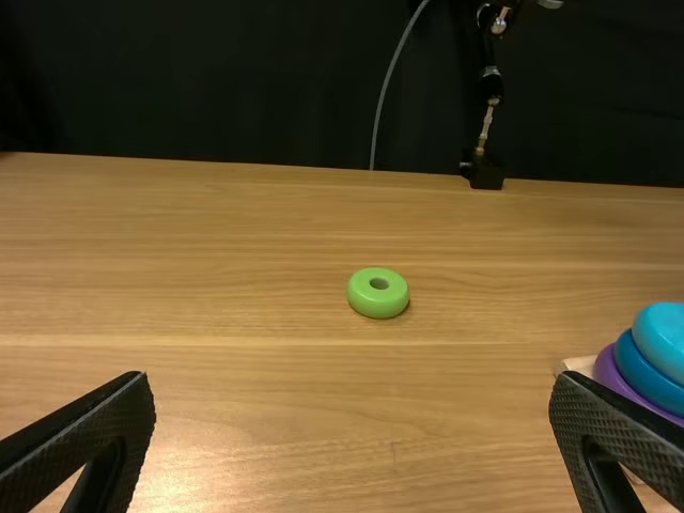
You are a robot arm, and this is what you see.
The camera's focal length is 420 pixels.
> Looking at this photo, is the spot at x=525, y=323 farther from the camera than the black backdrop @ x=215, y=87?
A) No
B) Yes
A) No
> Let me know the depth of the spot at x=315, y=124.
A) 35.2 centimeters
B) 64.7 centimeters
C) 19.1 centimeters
B) 64.7 centimeters
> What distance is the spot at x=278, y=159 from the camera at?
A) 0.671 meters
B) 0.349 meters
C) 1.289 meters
A) 0.671 meters
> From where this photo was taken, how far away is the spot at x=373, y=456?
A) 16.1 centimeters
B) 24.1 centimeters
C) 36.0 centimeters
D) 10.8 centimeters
B) 24.1 centimeters
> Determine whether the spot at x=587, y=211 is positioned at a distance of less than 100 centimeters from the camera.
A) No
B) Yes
B) Yes
